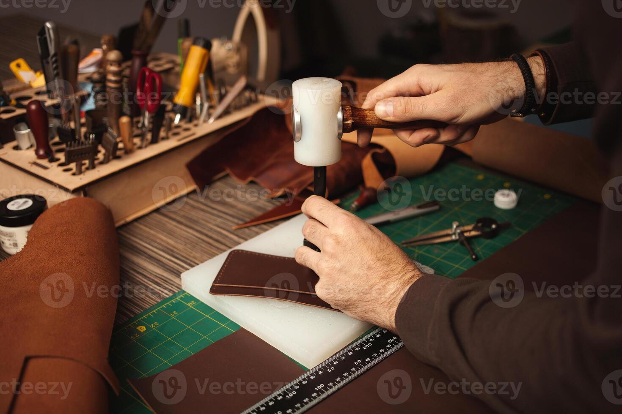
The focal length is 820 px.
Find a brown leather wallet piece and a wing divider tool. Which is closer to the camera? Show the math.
Brown leather wallet piece: at (267, 279), depth: about 102.3 cm
Wing divider tool: at (461, 235), depth: about 112.9 cm
Comparison: 102.3 < 112.9
Closer to the camera: brown leather wallet piece
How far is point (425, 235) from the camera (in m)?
1.150
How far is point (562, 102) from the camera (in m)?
1.072
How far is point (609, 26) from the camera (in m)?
0.744
